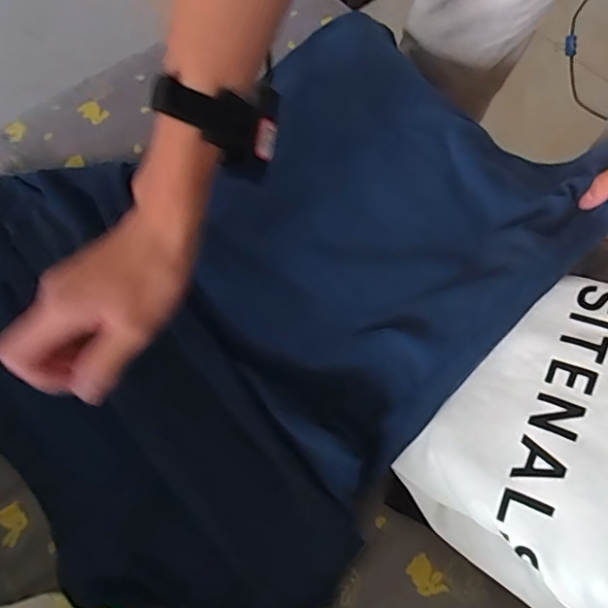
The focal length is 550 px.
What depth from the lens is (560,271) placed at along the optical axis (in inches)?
17.42

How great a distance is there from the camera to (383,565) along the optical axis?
1.489 feet

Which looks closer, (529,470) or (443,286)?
(529,470)

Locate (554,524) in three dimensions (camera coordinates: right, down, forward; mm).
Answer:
(174, 153, 359)

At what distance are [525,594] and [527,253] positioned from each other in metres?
0.278

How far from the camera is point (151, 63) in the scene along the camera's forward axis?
2.209 ft

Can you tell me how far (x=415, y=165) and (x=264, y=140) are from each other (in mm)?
206

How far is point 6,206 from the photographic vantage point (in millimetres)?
599

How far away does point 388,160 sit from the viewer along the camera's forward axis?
56.6 cm

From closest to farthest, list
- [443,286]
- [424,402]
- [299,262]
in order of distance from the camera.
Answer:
[424,402] → [443,286] → [299,262]

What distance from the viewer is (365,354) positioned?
0.480 meters

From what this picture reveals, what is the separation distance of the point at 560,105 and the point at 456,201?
96.6 centimetres

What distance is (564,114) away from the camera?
4.205 ft

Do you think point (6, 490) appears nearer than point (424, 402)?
No

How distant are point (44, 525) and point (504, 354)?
415 mm

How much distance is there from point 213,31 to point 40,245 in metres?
0.332

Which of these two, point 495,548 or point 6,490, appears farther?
point 6,490

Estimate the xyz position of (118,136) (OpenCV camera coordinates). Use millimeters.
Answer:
(-201, -188, 651)

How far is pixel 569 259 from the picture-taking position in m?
0.446

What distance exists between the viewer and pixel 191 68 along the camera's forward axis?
354mm

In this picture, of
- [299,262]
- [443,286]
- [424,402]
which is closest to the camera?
[424,402]

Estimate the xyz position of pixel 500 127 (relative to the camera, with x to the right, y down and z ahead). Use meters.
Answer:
(0.507, -0.452, 1.344)

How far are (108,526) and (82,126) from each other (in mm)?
432
